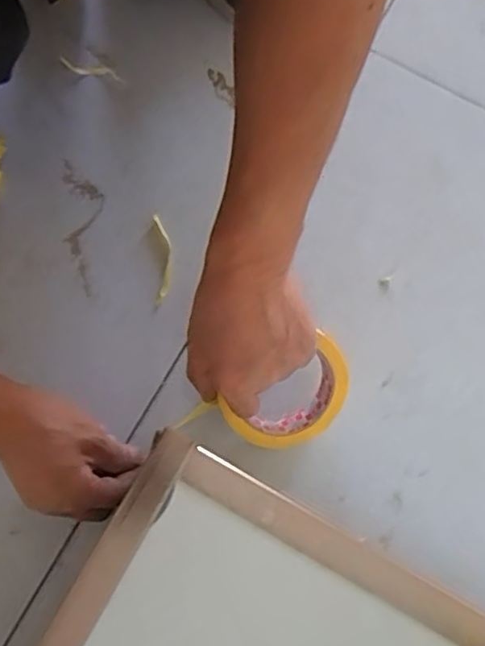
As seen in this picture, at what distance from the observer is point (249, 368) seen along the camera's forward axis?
1.407ft

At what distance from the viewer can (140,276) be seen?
551 mm

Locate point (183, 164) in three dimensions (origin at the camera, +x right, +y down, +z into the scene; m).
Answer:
(-0.055, -0.146, 0.573)

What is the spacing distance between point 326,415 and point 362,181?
23.1 cm

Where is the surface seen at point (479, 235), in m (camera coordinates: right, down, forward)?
(0.219, -0.082, 0.604)

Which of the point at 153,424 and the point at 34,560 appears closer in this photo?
the point at 34,560

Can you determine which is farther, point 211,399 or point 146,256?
point 146,256

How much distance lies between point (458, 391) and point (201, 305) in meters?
0.259

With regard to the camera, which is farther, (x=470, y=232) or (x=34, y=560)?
(x=470, y=232)

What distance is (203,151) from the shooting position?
576 mm

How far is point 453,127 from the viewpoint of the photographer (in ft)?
2.073

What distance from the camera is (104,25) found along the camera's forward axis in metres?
0.622

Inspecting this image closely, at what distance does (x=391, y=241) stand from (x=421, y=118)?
13.7 centimetres

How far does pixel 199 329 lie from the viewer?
44.2cm

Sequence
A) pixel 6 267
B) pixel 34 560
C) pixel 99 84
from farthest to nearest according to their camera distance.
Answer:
1. pixel 99 84
2. pixel 6 267
3. pixel 34 560

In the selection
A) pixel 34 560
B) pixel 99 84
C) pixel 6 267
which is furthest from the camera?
pixel 99 84

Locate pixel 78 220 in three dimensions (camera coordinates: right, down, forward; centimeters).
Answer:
(-15.0, -9.4, 56.0)

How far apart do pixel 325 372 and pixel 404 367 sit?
0.083 meters

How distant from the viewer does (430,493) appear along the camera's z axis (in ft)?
1.764

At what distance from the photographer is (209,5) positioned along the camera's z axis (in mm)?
621

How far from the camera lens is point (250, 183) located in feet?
1.221

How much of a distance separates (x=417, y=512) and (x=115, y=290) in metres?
0.317

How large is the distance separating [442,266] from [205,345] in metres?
0.266
